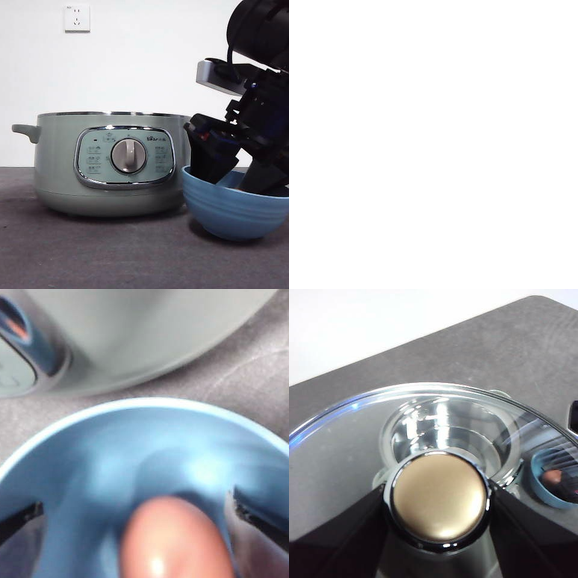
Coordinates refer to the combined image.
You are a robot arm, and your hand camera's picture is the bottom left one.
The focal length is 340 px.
- my fingertips and the brown egg @ 177,567, less than 4cm apart?
- Yep.
